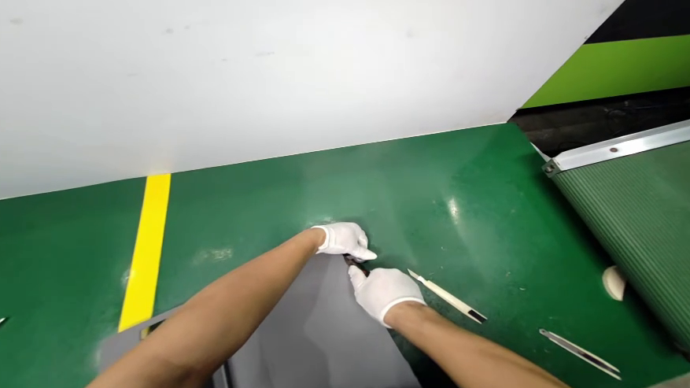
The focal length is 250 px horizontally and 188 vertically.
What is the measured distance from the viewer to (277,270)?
0.362m

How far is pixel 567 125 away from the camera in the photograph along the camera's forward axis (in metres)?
1.445

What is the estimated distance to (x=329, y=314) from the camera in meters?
0.466

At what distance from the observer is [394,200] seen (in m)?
0.594

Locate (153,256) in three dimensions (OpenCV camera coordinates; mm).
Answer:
(-381, 161, 621)

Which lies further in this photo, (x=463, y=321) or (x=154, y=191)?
(x=154, y=191)

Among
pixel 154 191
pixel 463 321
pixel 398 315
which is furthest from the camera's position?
pixel 154 191

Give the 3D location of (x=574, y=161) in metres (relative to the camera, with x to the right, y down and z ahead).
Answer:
(0.481, -0.086, 0.444)

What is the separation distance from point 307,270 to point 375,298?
156mm

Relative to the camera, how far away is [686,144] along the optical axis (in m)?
0.375

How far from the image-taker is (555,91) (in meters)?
0.738

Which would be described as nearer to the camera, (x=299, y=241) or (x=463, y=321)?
(x=299, y=241)

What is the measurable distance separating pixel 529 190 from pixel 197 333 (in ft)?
2.214

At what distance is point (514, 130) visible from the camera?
2.041 feet

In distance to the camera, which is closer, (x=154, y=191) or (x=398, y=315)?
(x=398, y=315)

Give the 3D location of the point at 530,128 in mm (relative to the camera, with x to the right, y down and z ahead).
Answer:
(1198, -556, 1383)

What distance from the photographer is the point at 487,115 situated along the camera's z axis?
1.899ft

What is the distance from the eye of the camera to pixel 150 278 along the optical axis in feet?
1.982

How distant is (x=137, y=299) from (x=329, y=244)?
41.0 centimetres

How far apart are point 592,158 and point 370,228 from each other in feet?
1.676

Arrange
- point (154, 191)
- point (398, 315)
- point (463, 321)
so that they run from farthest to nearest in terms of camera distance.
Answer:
point (154, 191) > point (463, 321) > point (398, 315)

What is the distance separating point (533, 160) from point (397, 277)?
544 mm

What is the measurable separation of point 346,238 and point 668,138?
69.2 centimetres
